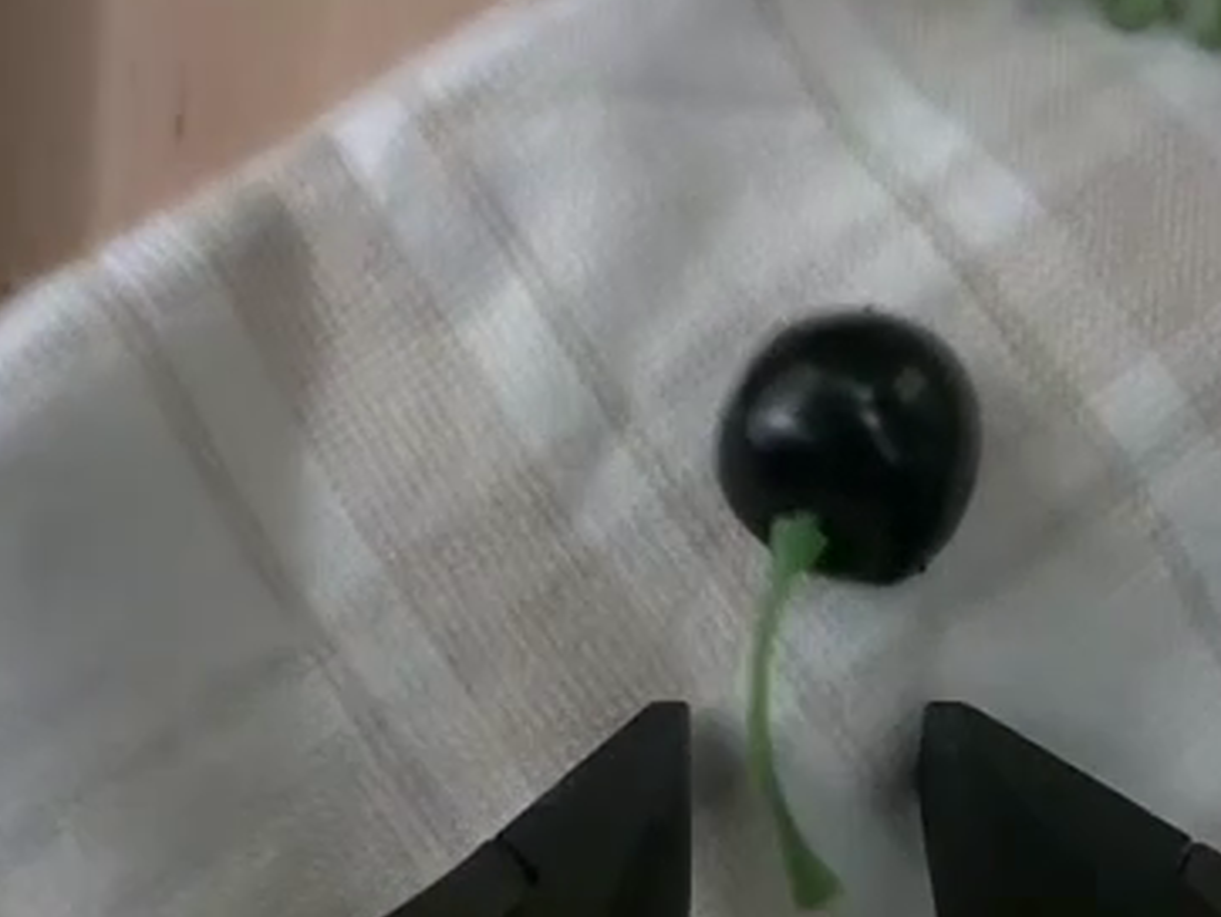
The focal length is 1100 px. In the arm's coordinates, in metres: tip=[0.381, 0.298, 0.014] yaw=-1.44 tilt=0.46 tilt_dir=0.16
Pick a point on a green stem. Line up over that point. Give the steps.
Green stem: at (763, 716)
Going straight down, the gripper lands at: (826, 759)
Gap right in the picture ≈ -0.006 m
Gap up in the picture ≈ 0.005 m
Picture right, in the arm's axes = (cos(yaw), sin(yaw)) = (cos(-1.44), sin(-1.44)) = (0.130, -0.991)
Picture up, in the arm's axes = (-sin(yaw), cos(yaw)) = (0.991, 0.130)
Move = gap right × picture right + gap up × picture up = -0.006 × (0.130, -0.991) + 0.005 × (0.991, 0.130) = (0.004, 0.007) m
New position = tip + move = (0.381, 0.298) + (0.004, 0.007) = (0.385, 0.305) m
Length of the move = √(0.004² + 0.007²) = 0.008 m
Lined up already (within 0.02 m)? 0.008 < 0.02, so yes
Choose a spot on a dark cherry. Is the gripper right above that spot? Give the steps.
Dark cherry: at (844, 443)
Going straight down, the gripper lands at: (826, 759)
Gap right in the picture ≈ 0.001 m
Gap up in the picture ≈ 0.028 m
Picture right, in the arm's axes = (cos(yaw), sin(yaw)) = (cos(-1.44), sin(-1.44)) = (0.130, -0.991)
Picture up, in the arm's axes = (-sin(yaw), cos(yaw)) = (0.991, 0.130)
Move = gap right × picture right + gap up × picture up = 0.001 × (0.130, -0.991) + 0.028 × (0.991, 0.130) = (0.028, 0.003) m
New position = tip + move = (0.381, 0.298) + (0.028, 0.003) = (0.409, 0.301) m
Length of the move = √(0.028² + 0.003²) = 0.028 m
Lined up (within 0.02 m)? 0.028 ≥ 0.02, so no
